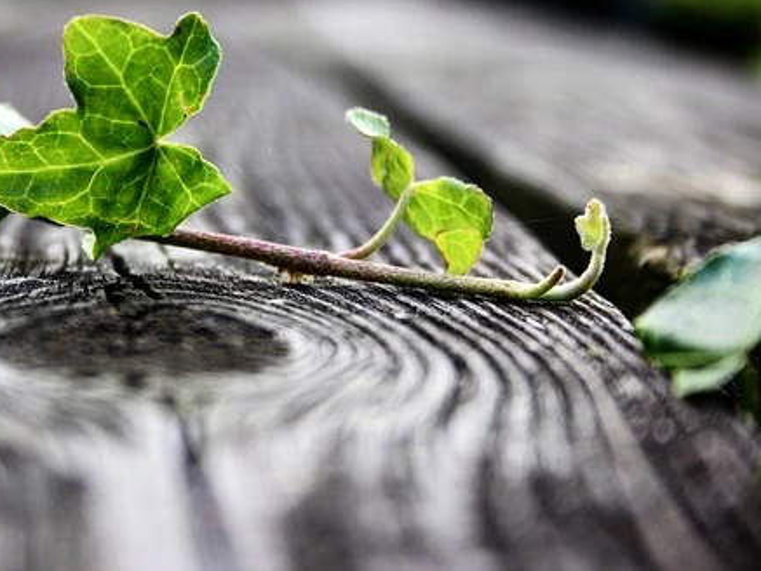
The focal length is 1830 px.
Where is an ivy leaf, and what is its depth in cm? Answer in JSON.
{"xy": [114, 134], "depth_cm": 20.3}
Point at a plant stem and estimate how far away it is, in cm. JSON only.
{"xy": [225, 248], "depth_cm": 20.9}
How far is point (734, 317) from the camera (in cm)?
17.2
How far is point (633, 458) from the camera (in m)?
0.159
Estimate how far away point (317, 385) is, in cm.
16.9
